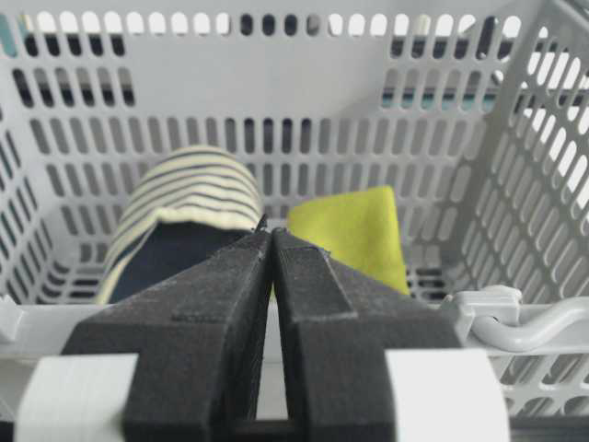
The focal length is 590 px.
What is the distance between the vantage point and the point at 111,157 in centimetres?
48.3

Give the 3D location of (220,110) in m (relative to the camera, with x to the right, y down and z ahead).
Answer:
(-0.050, -0.084, 0.460)

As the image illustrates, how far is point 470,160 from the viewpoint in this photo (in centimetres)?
49.9

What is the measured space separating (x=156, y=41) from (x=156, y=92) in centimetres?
4.1

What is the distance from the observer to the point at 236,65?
17.17 inches

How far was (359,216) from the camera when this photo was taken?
1.410 feet

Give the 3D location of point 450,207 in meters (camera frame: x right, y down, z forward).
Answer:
(0.150, -0.009, 0.528)

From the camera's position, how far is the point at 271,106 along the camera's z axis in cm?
46.0

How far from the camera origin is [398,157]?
1.620 feet

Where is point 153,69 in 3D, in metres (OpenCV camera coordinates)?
(-0.097, -0.110, 0.435)

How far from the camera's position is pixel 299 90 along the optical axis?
0.452m

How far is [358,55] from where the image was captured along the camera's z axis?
43.4cm

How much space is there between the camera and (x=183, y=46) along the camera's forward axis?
1.393ft
